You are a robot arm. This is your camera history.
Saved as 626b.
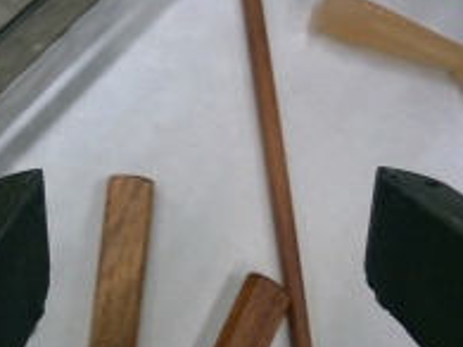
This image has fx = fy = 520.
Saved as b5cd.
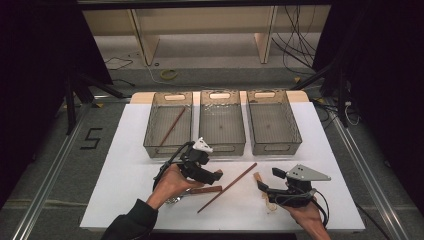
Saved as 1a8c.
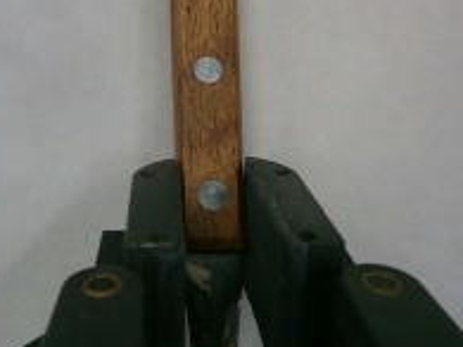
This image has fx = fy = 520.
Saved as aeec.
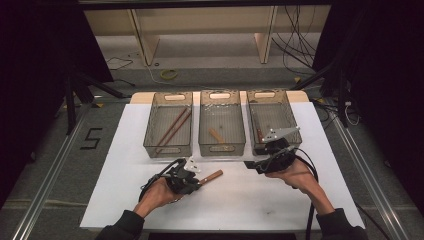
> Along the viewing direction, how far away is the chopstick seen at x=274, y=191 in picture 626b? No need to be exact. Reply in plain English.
Looking through the camera, the chopstick seen at x=274, y=191 in picture 626b is about 195 mm away.
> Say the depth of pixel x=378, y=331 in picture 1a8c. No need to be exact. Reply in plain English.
The depth of pixel x=378, y=331 in picture 1a8c is 60 mm.
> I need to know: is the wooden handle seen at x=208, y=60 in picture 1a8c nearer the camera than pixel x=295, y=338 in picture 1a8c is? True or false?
False.
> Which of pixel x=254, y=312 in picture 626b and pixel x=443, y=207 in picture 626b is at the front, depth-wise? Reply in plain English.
Of pixel x=254, y=312 in picture 626b and pixel x=443, y=207 in picture 626b, the lower depth value goes to pixel x=443, y=207 in picture 626b.
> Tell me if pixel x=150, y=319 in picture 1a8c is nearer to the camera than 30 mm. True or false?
False.
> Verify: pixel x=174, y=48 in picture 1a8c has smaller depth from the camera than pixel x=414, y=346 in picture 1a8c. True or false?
False.
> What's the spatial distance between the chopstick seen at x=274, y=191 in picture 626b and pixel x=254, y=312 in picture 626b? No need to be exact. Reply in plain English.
The 3D distance between the chopstick seen at x=274, y=191 in picture 626b and pixel x=254, y=312 in picture 626b comes to 47 mm.
